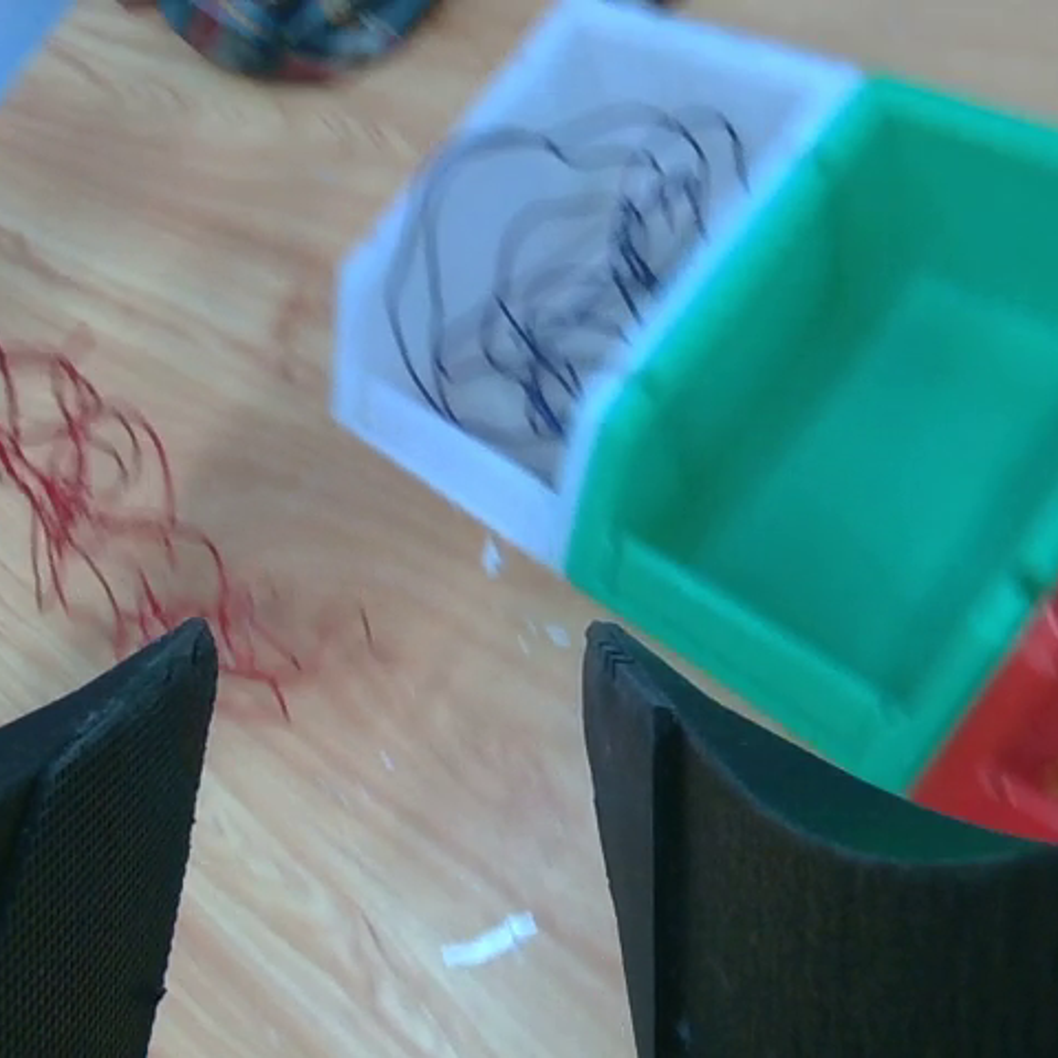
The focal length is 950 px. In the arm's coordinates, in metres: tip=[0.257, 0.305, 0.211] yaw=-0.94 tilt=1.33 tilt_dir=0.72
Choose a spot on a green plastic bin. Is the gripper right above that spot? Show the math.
Green plastic bin: pixel (918, 375)
Going straight down, the gripper lands at: (625, 821)
Gap right in the image ~ 0.116 m
Gap up in the image ~ 0.144 m
Image right, in the arm's axes = (cos(yaw), sin(yaw)) = (cos(-0.94), sin(-0.94)) = (0.590, -0.808)
Image up, in the arm's axes = (-sin(yaw), cos(yaw)) = (0.808, 0.590)
Move = gap right * image right + gap up * image up = 0.116 * (0.590, -0.808) + 0.144 * (0.808, 0.590) = (0.185, -0.009) m
Goal = tip + move = (0.257, 0.305) + (0.185, -0.009) = (0.442, 0.296) m
Length of the move = sqrt(0.185**2 + (-0.009)**2) = 0.185 m
Lined up (within 0.02 m)? 0.185 >= 0.02, so no
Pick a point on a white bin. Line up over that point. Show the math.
White bin: pixel (613, 60)
Going straight down, the gripper lands at: (625, 821)
Gap right in the image ~ 0.032 m
Gap up in the image ~ 0.259 m
Image right, in the arm's axes = (cos(yaw), sin(yaw)) = (cos(-0.94), sin(-0.94)) = (0.590, -0.808)
Image up, in the arm's axes = (-sin(yaw), cos(yaw)) = (0.808, 0.590)
Move = gap right * image right + gap up * image up = 0.032 * (0.590, -0.808) + 0.259 * (0.808, 0.590) = (0.228, 0.127) m
Goal = tip + move = (0.257, 0.305) + (0.228, 0.127) = (0.485, 0.432) m
Length of the move = sqrt(0.228**2 + 0.127**2) = 0.261 m
Already lined up (within 0.02 m)? 0.261 >= 0.02, so no
